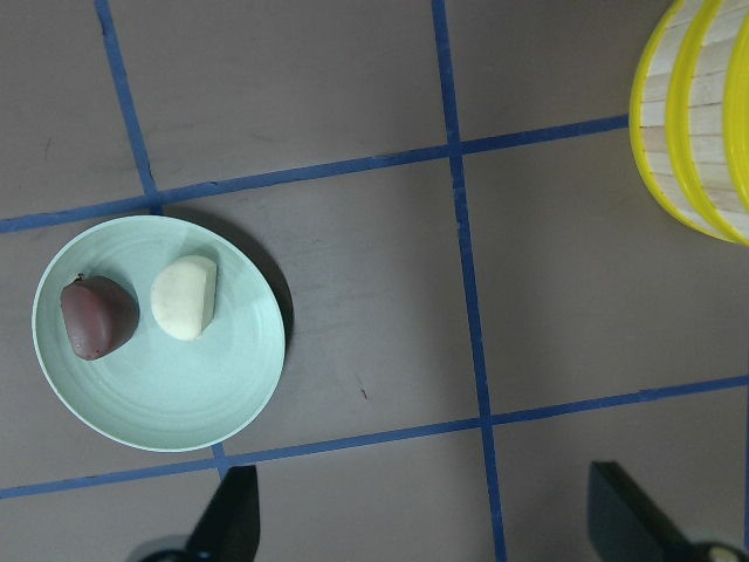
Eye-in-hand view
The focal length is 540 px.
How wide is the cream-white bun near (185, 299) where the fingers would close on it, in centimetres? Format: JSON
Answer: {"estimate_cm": 4.6}
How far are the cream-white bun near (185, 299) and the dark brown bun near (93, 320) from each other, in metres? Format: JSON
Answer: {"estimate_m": 0.074}
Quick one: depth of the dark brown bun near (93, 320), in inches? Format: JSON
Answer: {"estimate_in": 16.1}
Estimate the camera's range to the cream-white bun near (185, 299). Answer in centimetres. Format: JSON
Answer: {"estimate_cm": 40.5}
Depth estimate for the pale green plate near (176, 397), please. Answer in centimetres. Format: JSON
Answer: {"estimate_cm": 46.4}
